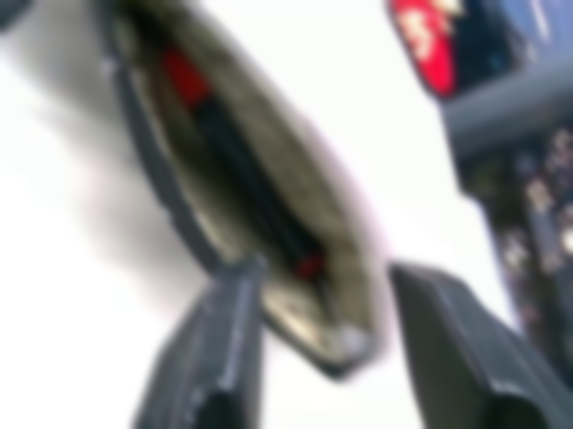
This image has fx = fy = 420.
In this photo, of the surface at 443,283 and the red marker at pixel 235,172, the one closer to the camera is the surface at 443,283.
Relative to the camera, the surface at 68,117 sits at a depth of 176 millimeters.
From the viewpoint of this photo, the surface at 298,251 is 197 millimeters away.
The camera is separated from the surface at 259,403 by 75 millimeters.
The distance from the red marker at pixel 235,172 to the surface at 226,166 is 5 millimeters.
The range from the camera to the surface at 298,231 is 200 millimeters.
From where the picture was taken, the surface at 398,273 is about 92 millimeters away.
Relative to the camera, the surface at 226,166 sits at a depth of 197 millimeters.
